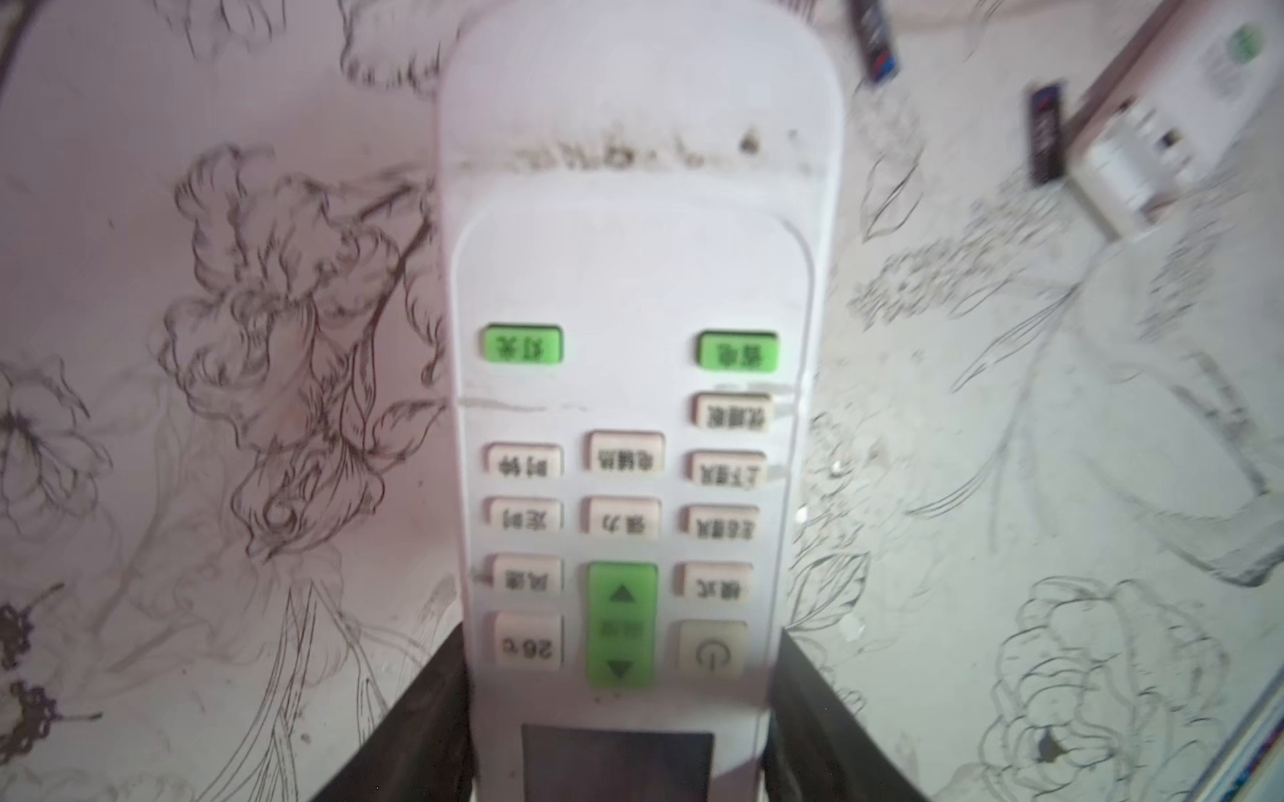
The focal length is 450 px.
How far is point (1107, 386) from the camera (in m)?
0.217
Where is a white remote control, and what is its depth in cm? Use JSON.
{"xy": [639, 126], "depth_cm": 5.7}
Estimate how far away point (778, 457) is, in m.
0.067
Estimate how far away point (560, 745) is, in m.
0.078
